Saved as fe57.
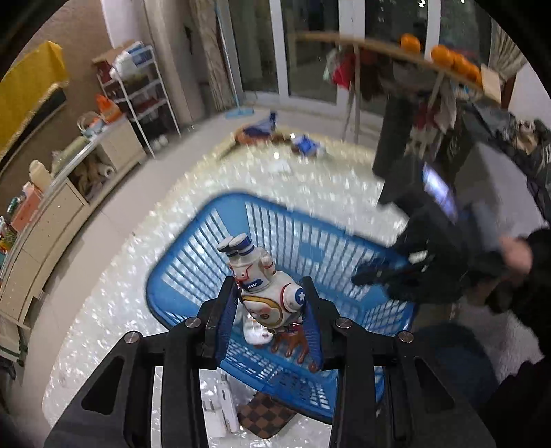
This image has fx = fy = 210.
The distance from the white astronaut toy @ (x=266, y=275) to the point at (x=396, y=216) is 15.0 inches.
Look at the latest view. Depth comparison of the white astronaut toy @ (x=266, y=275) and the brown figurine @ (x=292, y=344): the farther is the brown figurine.
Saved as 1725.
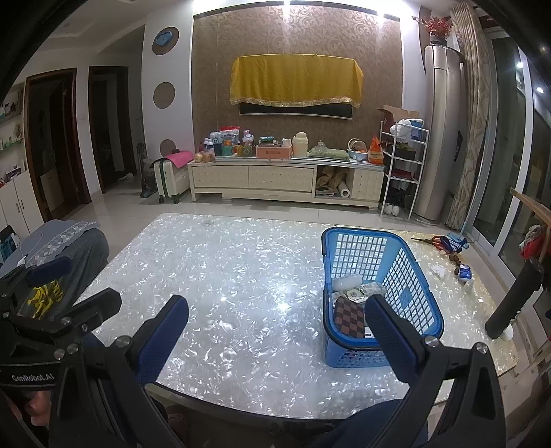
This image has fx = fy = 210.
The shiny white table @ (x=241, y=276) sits 19.9 inches from the camera.
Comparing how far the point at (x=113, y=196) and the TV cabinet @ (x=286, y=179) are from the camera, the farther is the point at (x=113, y=196).
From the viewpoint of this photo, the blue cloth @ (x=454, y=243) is 22.0 inches away.
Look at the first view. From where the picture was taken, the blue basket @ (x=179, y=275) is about 9.4 inches away.
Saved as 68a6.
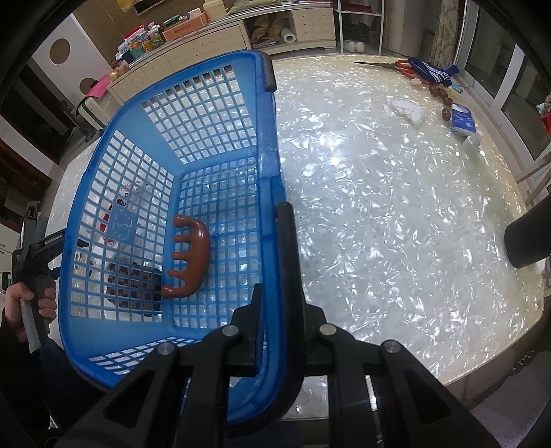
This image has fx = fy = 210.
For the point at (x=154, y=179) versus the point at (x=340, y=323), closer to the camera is the point at (x=340, y=323).
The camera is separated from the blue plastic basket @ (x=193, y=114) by 8.0 inches.
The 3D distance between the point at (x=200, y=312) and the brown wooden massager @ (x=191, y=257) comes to 2.4 inches.
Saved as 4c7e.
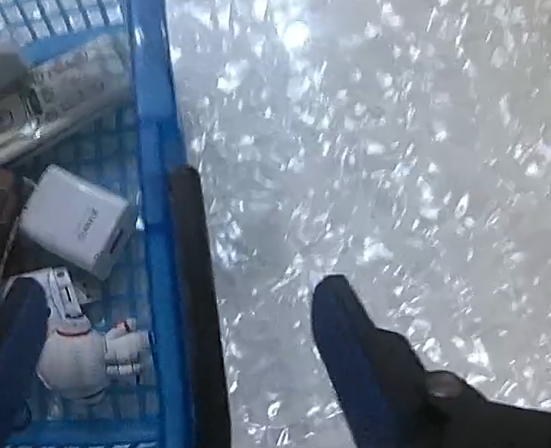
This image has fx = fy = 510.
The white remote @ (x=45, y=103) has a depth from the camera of 9.1 inches.
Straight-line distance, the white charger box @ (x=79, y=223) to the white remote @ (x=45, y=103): 2.7 inches.
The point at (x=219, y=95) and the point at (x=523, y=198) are 7.1 inches apart.
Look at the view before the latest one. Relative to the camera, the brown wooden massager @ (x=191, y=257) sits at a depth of 8.1 inches.
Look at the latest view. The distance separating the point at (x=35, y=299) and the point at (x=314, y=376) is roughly 6.2 inches.
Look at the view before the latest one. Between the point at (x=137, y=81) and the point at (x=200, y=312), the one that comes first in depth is the point at (x=200, y=312).
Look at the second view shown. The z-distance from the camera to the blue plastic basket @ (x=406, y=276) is 13.8 inches.
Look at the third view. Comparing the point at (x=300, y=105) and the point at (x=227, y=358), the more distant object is the point at (x=300, y=105).
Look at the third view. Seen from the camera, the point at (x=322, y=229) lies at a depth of 8.6 inches.
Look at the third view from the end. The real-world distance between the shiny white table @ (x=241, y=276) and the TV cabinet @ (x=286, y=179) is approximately 54.5 inches.
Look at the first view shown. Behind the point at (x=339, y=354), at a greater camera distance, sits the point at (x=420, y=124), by 24.1 inches.
